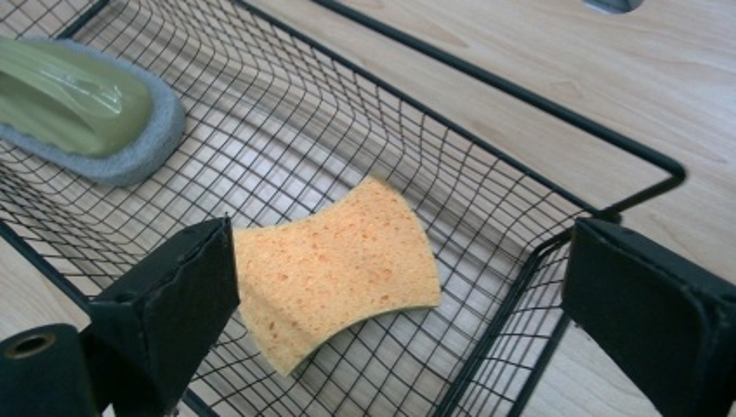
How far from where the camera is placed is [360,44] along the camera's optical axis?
0.893 ft

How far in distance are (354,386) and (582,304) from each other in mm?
144

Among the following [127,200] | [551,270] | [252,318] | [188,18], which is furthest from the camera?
[188,18]

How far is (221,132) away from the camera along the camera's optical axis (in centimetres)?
25.1

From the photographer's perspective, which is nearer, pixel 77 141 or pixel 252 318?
pixel 252 318

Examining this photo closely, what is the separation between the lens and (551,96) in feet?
0.820

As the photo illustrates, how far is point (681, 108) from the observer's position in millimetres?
243

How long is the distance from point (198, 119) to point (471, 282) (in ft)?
0.674

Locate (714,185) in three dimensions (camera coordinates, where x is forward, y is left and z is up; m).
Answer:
(0.225, -0.208, 0.014)

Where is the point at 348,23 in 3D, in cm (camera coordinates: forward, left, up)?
(27.9, 1.4, 13.7)

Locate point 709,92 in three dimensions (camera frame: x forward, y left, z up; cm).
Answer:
(24.6, -22.4, 7.5)

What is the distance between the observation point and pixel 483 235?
22.0cm

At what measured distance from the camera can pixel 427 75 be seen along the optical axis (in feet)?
0.854

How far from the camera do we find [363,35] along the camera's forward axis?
10.80 inches

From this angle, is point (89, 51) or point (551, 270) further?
point (89, 51)

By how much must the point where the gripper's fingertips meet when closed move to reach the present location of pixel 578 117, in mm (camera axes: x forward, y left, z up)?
(-6, -51, 32)

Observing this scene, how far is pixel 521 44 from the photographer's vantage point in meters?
0.266

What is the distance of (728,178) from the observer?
0.226 m

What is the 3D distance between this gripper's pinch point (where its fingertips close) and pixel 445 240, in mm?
115

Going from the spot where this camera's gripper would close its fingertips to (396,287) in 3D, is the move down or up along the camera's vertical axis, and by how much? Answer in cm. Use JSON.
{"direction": "down", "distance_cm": 3.2}

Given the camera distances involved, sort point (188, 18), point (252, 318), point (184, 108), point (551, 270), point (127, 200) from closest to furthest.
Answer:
point (252, 318) → point (551, 270) → point (127, 200) → point (184, 108) → point (188, 18)

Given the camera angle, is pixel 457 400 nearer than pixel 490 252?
Yes

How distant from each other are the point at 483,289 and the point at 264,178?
0.484 ft

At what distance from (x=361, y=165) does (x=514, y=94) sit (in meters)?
0.135

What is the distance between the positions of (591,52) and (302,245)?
0.237 metres

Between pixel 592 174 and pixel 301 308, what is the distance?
0.190 metres

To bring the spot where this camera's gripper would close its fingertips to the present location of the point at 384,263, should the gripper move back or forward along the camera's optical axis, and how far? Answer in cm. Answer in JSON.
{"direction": "forward", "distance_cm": 7.7}
